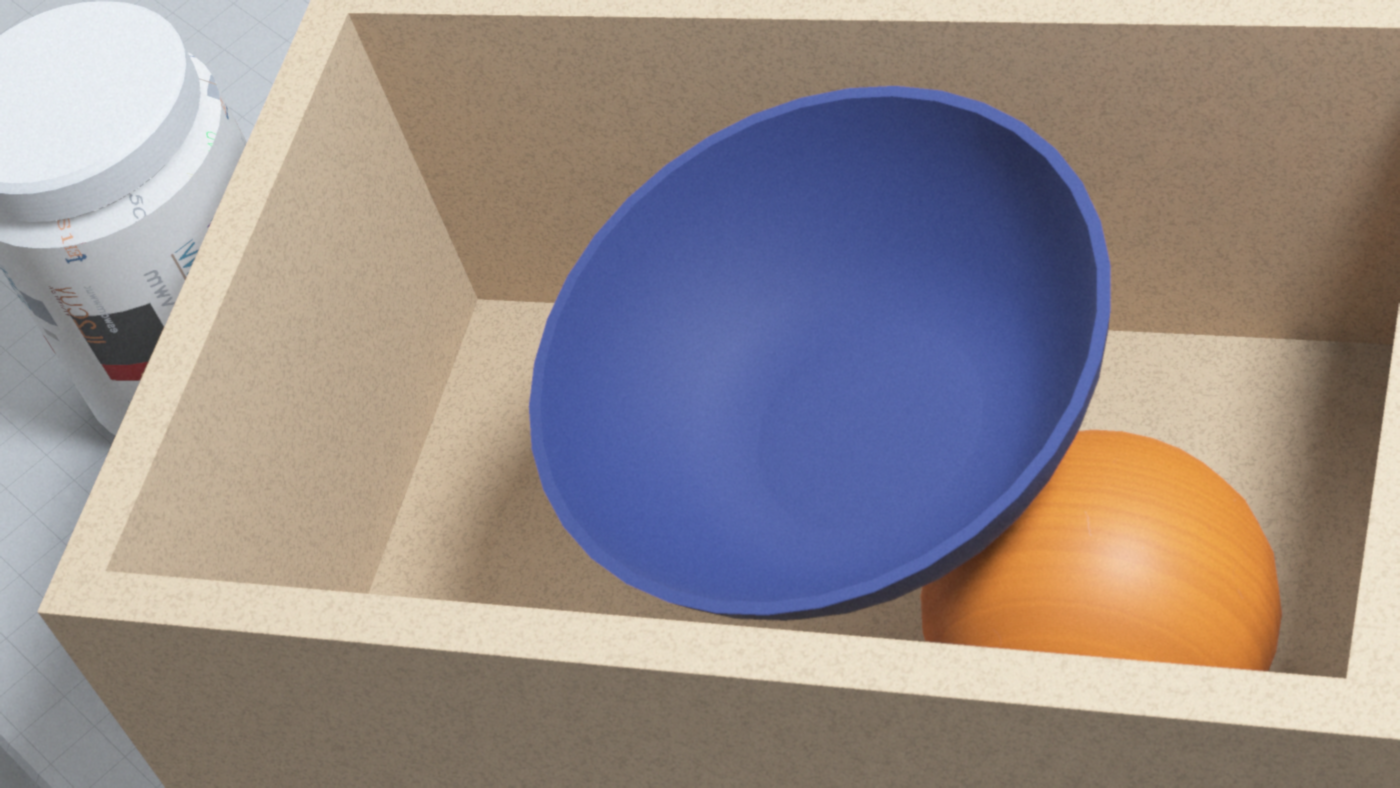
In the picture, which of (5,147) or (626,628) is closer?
(626,628)

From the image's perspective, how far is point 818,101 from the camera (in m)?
0.69

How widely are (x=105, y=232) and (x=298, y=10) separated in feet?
0.67

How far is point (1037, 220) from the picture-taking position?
0.67 meters

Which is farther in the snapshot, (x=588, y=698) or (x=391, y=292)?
(x=391, y=292)

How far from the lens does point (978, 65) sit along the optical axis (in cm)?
71.2

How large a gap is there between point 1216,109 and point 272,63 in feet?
1.15

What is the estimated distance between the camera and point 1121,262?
0.76 m

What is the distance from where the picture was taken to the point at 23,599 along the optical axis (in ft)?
2.68

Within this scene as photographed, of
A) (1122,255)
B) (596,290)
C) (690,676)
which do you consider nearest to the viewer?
(690,676)

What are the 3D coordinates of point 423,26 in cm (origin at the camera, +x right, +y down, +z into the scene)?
(-7.1, -9.5, 75.2)

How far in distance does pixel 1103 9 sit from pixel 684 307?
123mm

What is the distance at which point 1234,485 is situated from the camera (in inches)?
29.23

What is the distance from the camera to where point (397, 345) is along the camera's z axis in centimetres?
79.5

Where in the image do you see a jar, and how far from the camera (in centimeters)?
(106,184), 75.4 centimeters

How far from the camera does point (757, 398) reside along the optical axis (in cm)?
70.3

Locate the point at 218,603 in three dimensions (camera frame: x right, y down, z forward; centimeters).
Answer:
(-10.6, 4.6, 64.3)

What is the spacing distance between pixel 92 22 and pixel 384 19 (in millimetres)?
88
